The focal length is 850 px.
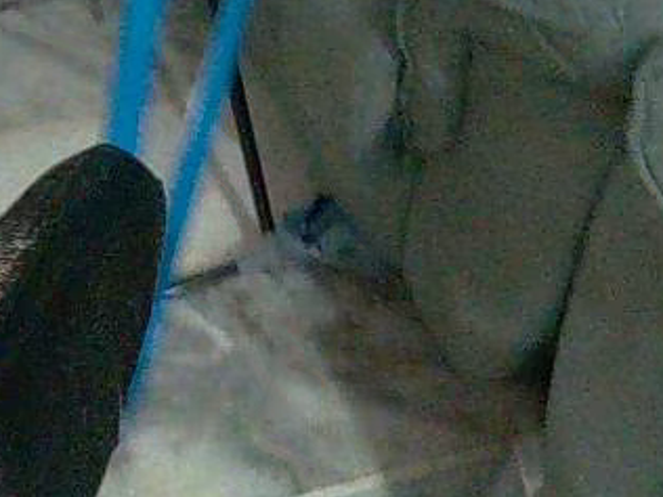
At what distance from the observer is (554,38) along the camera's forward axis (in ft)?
1.626

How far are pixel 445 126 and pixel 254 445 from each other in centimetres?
41.9

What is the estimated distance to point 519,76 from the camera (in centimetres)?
55.4

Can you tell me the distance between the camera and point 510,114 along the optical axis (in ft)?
1.905

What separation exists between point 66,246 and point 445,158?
636mm

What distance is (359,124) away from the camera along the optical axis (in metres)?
0.716

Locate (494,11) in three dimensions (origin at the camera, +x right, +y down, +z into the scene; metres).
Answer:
(0.103, -0.149, 0.525)

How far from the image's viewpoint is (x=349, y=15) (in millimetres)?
682

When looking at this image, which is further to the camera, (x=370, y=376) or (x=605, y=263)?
(x=370, y=376)

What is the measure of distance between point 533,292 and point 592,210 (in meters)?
0.134

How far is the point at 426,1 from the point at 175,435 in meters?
0.544

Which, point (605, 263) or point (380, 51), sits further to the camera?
point (380, 51)

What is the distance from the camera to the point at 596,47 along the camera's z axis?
0.474m

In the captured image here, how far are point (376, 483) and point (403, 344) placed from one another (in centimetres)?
16.4

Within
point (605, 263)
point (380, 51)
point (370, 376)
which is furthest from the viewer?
point (370, 376)

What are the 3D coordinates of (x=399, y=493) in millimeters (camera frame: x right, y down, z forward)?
(69, 245, 872)

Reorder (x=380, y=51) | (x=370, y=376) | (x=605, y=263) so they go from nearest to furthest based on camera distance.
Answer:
(x=605, y=263) < (x=380, y=51) < (x=370, y=376)

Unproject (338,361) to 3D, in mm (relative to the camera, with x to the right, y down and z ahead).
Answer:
(9, 125, 962)

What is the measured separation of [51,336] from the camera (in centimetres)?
7.0

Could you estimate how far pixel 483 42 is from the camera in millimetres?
565

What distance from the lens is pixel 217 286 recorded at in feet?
3.337

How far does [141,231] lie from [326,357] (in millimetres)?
882
